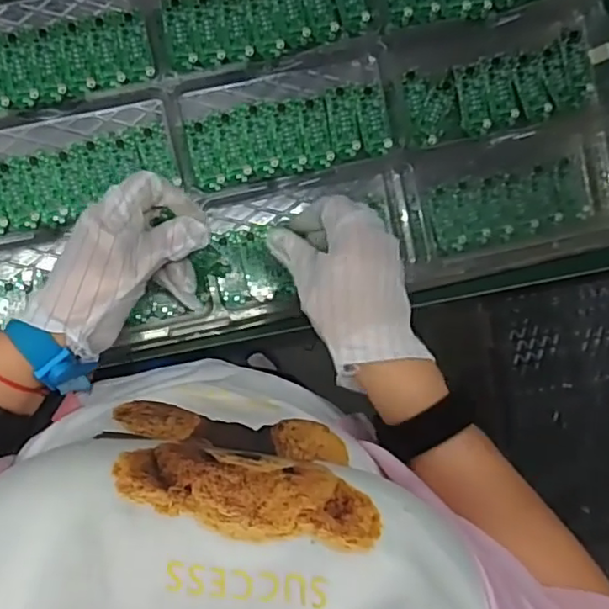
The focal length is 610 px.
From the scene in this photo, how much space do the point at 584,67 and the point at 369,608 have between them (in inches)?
19.99

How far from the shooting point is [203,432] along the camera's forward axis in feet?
0.999

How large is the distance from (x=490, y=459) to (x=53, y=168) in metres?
0.377

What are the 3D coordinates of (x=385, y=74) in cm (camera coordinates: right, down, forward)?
(6.0, -18.7, 52.2)

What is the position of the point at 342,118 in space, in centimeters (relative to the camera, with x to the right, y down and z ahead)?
(2.6, -15.1, 51.5)

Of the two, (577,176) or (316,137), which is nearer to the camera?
(316,137)

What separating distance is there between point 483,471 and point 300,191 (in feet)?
0.838

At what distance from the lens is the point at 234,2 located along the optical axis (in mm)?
494

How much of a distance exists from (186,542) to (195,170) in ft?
1.147

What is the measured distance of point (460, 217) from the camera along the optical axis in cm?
55.7

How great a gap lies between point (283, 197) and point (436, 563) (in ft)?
1.131

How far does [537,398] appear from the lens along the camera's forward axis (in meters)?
0.919

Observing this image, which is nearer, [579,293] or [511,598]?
[511,598]

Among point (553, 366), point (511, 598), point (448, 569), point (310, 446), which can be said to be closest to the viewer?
point (448, 569)

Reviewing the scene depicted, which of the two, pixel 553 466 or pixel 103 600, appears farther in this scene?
pixel 553 466

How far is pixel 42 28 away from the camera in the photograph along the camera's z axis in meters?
0.460

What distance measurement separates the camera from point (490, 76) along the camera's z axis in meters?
0.543

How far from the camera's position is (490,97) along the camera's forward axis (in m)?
0.542

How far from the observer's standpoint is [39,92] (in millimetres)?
458

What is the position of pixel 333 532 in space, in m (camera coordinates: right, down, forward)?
(0.008, 0.080, 0.215)

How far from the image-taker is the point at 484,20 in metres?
0.542

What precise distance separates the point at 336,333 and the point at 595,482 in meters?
0.708

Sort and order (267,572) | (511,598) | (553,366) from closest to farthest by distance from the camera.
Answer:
(267,572) → (511,598) → (553,366)
